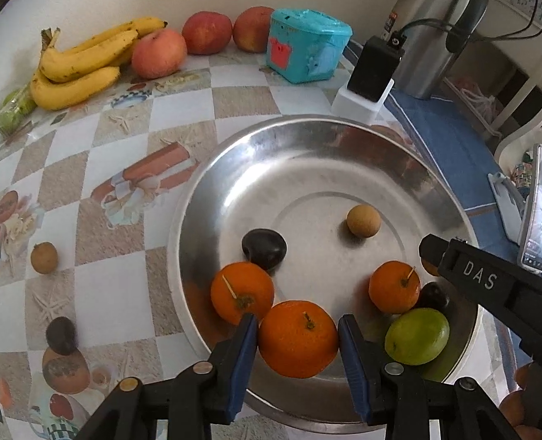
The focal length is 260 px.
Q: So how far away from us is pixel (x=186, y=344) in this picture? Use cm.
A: 14.1 cm
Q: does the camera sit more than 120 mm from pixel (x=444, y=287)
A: yes
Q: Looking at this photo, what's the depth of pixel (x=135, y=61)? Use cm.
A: 23.9 cm
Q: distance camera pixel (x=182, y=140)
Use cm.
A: 21.7 cm
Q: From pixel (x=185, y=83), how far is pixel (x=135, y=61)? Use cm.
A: 7.8 cm
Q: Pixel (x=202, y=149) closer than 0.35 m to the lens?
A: yes
